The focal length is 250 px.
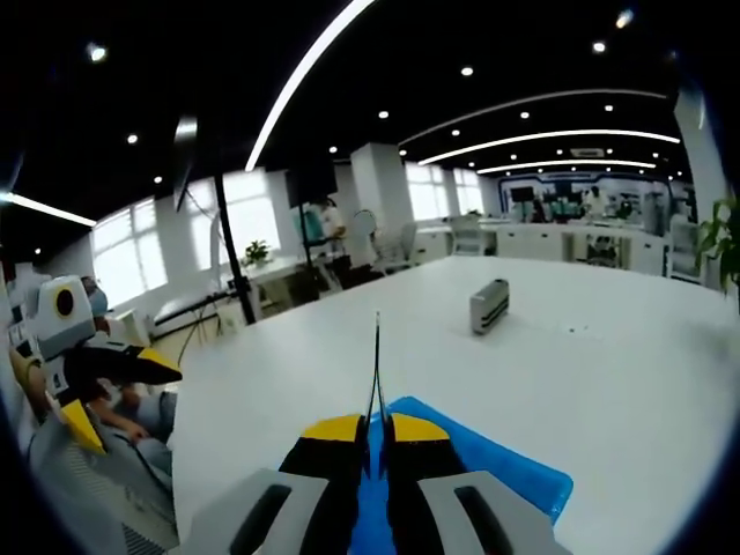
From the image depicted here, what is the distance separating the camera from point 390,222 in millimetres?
4034

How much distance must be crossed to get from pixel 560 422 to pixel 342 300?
24.64 inches

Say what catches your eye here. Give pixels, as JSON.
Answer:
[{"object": "tweezers", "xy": [376, 370]}]

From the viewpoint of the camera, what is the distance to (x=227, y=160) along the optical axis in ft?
9.984

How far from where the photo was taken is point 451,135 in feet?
12.611

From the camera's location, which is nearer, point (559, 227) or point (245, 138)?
point (559, 227)

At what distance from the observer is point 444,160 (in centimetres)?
508.5

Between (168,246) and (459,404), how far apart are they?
454.2 centimetres

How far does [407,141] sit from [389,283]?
4.269 metres

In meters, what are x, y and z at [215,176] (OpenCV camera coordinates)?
(-0.572, -0.443, 0.674)

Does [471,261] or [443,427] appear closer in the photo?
[443,427]

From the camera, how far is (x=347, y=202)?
4567 mm

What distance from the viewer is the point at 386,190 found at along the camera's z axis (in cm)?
389.5

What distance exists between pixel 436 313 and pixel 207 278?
4.153 meters

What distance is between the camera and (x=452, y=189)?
5.296 metres

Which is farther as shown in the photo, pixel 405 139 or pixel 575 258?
pixel 405 139

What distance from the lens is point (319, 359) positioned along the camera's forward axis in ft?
1.334

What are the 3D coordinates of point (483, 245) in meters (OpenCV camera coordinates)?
(1.299, -0.612, 2.607)
